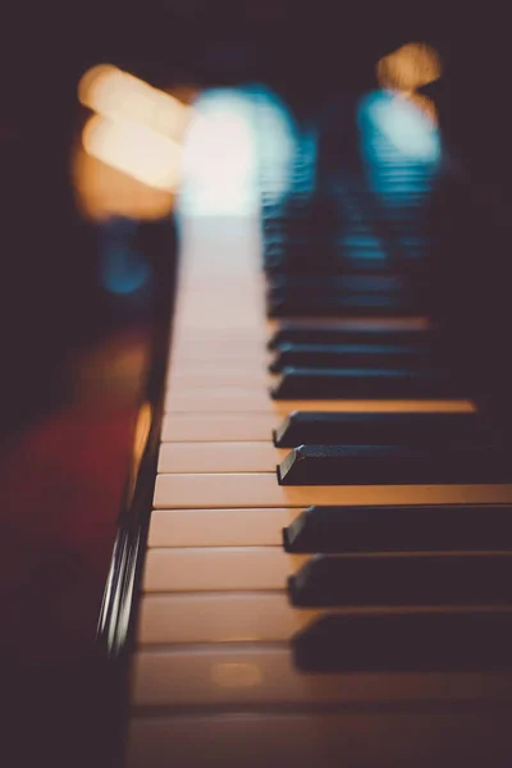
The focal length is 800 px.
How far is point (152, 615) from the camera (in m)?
0.28
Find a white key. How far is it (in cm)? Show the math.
Location: (307, 406)
Opposite edges: (167, 403), (474, 406)
Apparent size = √((474 - 167)² + (406 - 403)²) = 307 px
Physical size ≈ 14.8 cm
Distance from the camera = focal length · physical size / apparent size = 800 · 14.8 / 307 = 38.6 cm
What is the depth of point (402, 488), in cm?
33.1
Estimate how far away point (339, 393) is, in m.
0.39
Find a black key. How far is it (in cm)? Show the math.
Location: (379, 429)
Opposite edges: (274, 432), (484, 426)
Apparent size = √((484 - 274)² + (432 - 426)²) = 210 px
Physical size ≈ 9.3 cm
Distance from the camera = focal length · physical size / apparent size = 800 · 9.3 / 210 = 35.4 cm
